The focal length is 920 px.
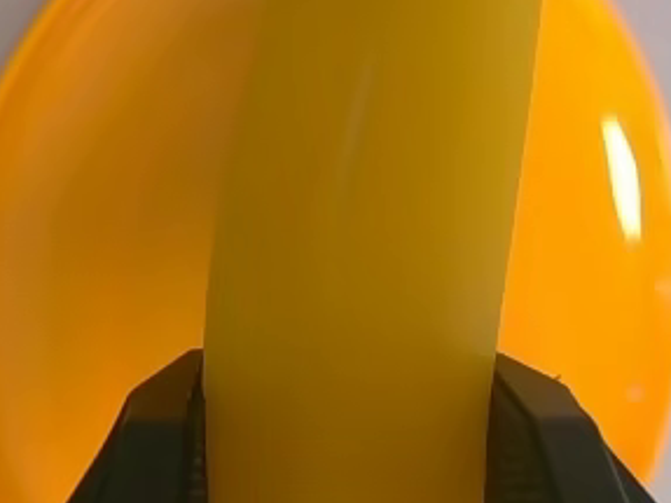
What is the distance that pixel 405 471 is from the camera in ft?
0.36

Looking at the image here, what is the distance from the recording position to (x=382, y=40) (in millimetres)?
103

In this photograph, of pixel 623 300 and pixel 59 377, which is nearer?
pixel 59 377

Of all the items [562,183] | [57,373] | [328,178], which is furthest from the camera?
[562,183]

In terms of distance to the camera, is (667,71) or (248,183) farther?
(667,71)

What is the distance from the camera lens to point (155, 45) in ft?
0.61

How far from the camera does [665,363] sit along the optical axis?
10.32 inches

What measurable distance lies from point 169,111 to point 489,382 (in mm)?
103

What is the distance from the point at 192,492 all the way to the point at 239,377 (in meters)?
0.02

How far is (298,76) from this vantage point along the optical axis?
0.346ft

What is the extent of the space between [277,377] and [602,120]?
0.17m

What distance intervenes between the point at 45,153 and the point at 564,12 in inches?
5.36

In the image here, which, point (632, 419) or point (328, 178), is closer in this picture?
point (328, 178)

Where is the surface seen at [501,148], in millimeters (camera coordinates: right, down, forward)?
(19, -12, 110)

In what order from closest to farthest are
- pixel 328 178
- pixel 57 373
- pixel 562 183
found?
pixel 328 178 → pixel 57 373 → pixel 562 183

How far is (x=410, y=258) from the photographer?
0.11 meters

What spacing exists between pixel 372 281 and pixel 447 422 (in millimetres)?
20

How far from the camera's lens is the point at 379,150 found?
103 mm

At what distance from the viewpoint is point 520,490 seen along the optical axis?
0.10 metres

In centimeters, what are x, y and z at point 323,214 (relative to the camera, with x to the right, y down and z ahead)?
(-0.1, -0.4, 10.5)

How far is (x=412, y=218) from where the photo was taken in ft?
0.34

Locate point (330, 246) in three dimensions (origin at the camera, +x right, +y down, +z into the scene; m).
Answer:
(-0.001, 0.000, 0.105)

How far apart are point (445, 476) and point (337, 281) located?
28 mm
